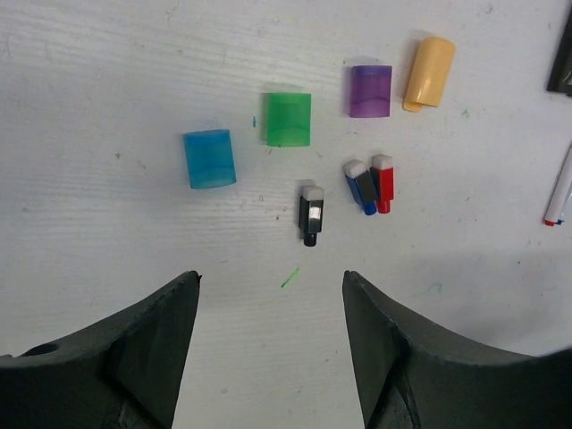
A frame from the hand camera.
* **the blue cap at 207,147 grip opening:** 2.5 centimetres
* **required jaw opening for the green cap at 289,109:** 2.5 centimetres
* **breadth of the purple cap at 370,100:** 2.4 centimetres
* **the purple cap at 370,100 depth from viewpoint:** 21.2 centimetres
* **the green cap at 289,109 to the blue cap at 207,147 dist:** 5.1 centimetres
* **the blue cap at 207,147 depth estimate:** 19.0 centimetres
